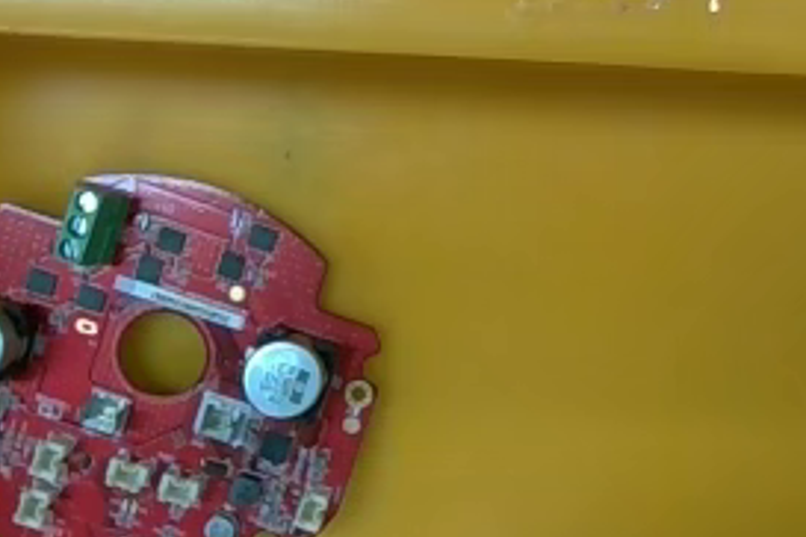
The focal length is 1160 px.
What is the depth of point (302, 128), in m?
0.244
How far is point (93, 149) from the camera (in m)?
0.243
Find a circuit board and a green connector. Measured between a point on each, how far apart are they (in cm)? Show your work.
Circuit board: pixel (66, 461), depth ≈ 24.8 cm
Green connector: pixel (95, 225), depth ≈ 23.8 cm
Difference in the image plane ≈ 5.1 cm
Depth difference = 24.8 - 23.8 = 1.0 cm
Total distance = √(difference in the image plane² + depth difference²) = √(5.1² + 1.0²) = 5.2 cm
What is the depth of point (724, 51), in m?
0.181
